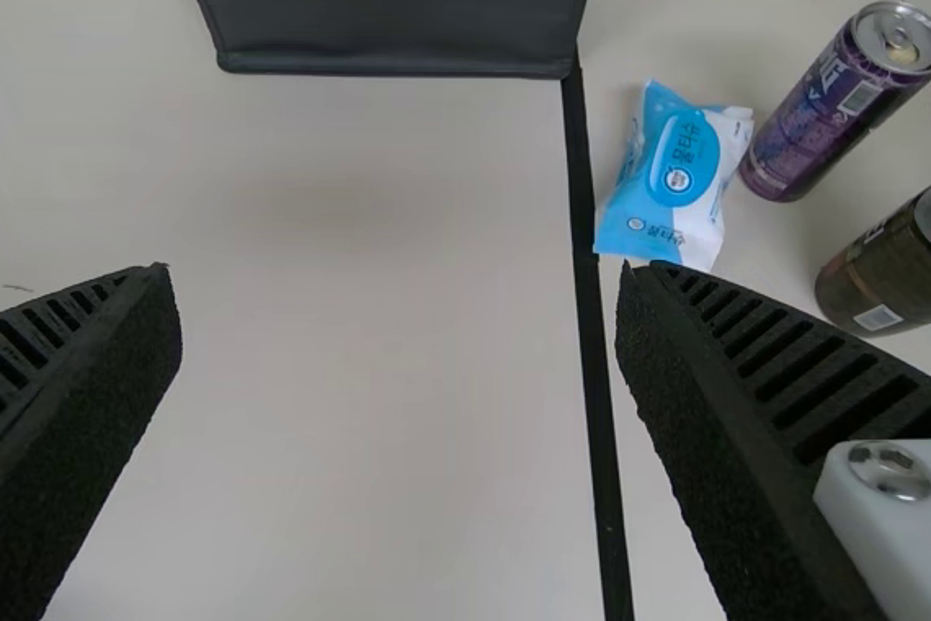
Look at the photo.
Q1. what length is the purple can
Roughly is fine. Write numbers in words.
A1. sixteen centimetres

Q2. Find the depth of the black strip at (614, 571). Roughly is fine. Write numbers in words.
A2. thirty-nine centimetres

Q3. Judging by the image, how wide do you think the purple can is? Roughly is fine. Write numbers in words.
A3. five centimetres

Q4. Calculate the distance from the purple can at (887, 53) to the black strip at (614, 571). Roughly is fine. Write numbers in words.
A4. thirty-five centimetres

